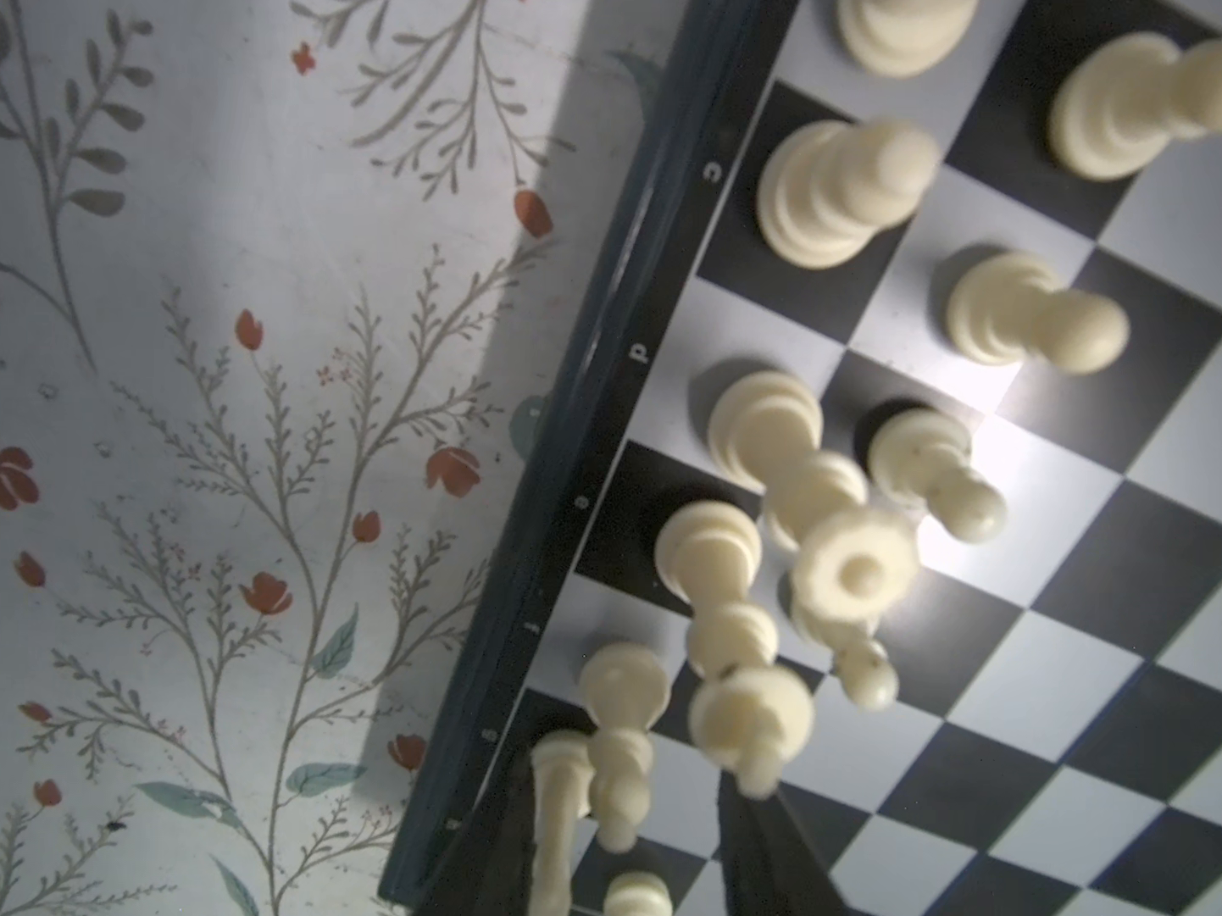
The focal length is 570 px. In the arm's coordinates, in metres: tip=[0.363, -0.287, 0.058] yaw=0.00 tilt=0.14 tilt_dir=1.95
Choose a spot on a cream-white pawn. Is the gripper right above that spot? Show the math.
Cream-white pawn: pixel (1147, 96)
Going straight down, the gripper lands at: (620, 782)
Gap right in the image ≈ 0.063 m
Gap up in the image ≈ 0.094 m
Image right, in the arm's axes = (cos(yaw), sin(yaw)) = (cos(0.00), sin(0.00)) = (1.000, 0.000)
Image up, in the arm's axes = (-sin(yaw), cos(yaw)) = (0.000, 1.000)
Move = gap right × image right + gap up × image up = 0.063 × (1.000, 0.000) + 0.094 × (0.000, 1.000) = (0.063, 0.094) m
New position = tip + move = (0.363, -0.287) + (0.063, 0.094) = (0.426, -0.193) m
Distance to move = √(0.063² + 0.094²) = 0.113 m
Lined up (within 0.02 m)? 0.113 ≥ 0.02, so no
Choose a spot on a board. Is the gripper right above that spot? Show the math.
Board: pixel (1169, 664)
Going straight down, the gripper lands at: (620, 782)
Gap right in the image ≈ 0.106 m
Gap up in the image ≈ 0.006 m
Image right, in the arm's axes = (cos(yaw), sin(yaw)) = (cos(0.00), sin(0.00)) = (1.000, 0.000)
Image up, in the arm's axes = (-sin(yaw), cos(yaw)) = (0.000, 1.000)
Move = gap right × image right + gap up × image up = 0.106 × (1.000, 0.000) + 0.006 × (0.000, 1.000) = (0.106, 0.006) m
New position = tip + move = (0.363, -0.287) + (0.106, 0.006) = (0.469, -0.281) m
Distance to move = √(0.106² + 0.006²) = 0.106 m
Lined up (within 0.02 m)? 0.106 ≥ 0.02, so no
